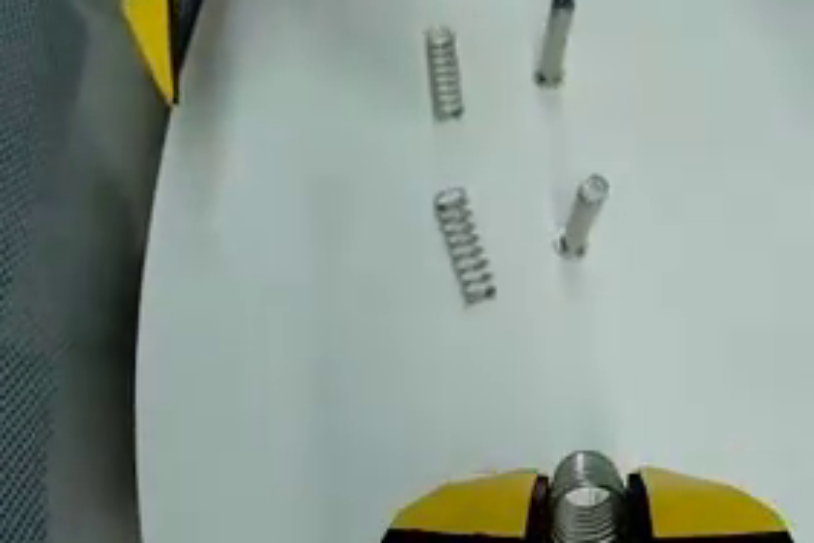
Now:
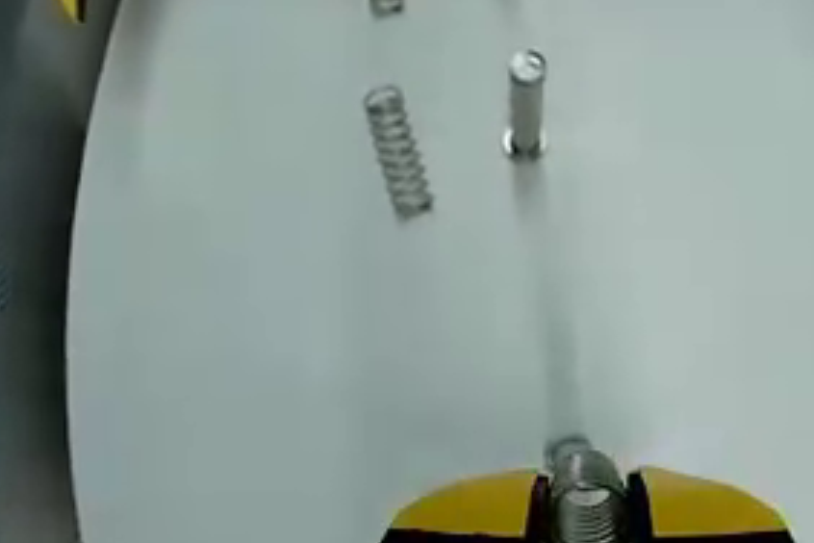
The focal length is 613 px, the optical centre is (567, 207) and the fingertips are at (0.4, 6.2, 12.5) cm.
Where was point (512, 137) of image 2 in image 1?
[563, 236]
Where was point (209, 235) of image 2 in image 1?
[284, 310]
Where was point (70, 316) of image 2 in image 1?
[139, 369]
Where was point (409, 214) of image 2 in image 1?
[474, 300]
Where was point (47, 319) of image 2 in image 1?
[114, 371]
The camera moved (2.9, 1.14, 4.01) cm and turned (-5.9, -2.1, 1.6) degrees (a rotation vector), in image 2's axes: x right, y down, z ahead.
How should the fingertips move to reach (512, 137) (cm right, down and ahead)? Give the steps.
Same point in image 1: (563, 236)
Lens distortion: small
Corrected for the turn = (563, 236) rotated by (5.9, 2.1, -1.6) degrees = (585, 173)
Disparity in x = 585 − 512 = 73 px
Pixels from centre = 585 − 567 = 18 px
Depth = (focal length × move right − pixels from centre × move ahead) ÷ disparity = (613 × 2.9 − 18 × 4.01) ÷ 73 = (1777.7 − 72.18) ÷ 73 = 1705.52 ÷ 73 = 23.4 cm
Right of the camera = (x − centre x) × depth ÷ focal length = (512 − 567) × 23.4 ÷ 613 = -2.1 cm
Down from the camera = (y − centre y) × depth ÷ focal length = (137 − 207) × 23.4 ÷ 613 = -2.7 cm
From the fingertips = (right, down, depth) − fingertips = (-2.1, -2.7, 23.4) − (0.4, 6.2, 12.5) = (-2.5, -8.9, 10.9) cm
Is that point where the fingertips would close? no
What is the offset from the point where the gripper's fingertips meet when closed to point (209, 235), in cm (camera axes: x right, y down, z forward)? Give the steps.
Same point in image 1: (284, 310)
Lens distortion: too large to triangulate
Depth by eye ≈ 21.7 cm
Right of the camera ≈ -14.4 cm
Down from the camera ≈ 1.1 cm
From the fingertips = (right, down, depth) − fingertips = (-14.4, 1.1, 21.7) − (0.4, 6.2, 12.5) = (-14.8, -5.1, 9.2) cm
Is that point where the fingertips would close? no
